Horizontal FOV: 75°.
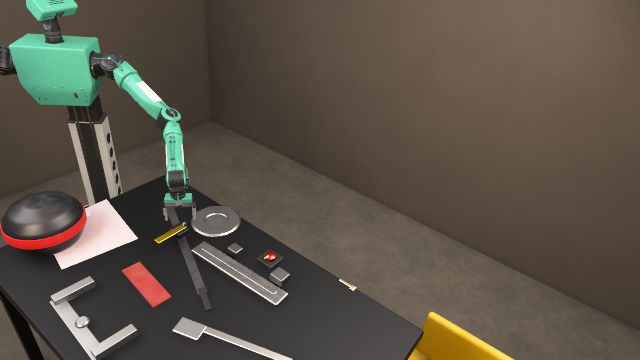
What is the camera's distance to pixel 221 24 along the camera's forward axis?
395.3 centimetres

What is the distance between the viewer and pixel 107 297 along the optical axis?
1644 mm

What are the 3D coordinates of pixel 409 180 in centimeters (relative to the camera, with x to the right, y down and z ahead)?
(71.8, 0.4, 335.8)

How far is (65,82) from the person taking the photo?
1.998 metres

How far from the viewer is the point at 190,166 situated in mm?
3832

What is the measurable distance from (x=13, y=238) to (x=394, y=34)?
98.62 inches

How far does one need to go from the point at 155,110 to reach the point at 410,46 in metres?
1.788

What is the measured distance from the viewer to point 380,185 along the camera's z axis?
355.8 centimetres

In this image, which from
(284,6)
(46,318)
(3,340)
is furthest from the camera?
(284,6)

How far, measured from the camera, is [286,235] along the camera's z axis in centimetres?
317.4

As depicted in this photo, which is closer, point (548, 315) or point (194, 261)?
point (194, 261)

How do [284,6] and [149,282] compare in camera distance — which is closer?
[149,282]

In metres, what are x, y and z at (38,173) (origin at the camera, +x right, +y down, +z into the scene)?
(-2.256, -0.052, 3.354)

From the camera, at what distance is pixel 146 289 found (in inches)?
66.32

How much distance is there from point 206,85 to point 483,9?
2.856 m

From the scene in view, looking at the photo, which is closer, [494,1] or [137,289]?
[137,289]

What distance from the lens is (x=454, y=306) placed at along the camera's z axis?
275.3cm

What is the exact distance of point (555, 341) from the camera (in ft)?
8.523

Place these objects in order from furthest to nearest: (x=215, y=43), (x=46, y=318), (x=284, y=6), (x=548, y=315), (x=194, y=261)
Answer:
(x=215, y=43), (x=284, y=6), (x=548, y=315), (x=194, y=261), (x=46, y=318)

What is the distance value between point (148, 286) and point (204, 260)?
0.249 m

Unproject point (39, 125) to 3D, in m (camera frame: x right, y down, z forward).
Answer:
(-2.154, -0.418, 3.214)

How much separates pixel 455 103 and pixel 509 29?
0.568m

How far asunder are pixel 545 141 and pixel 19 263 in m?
2.866
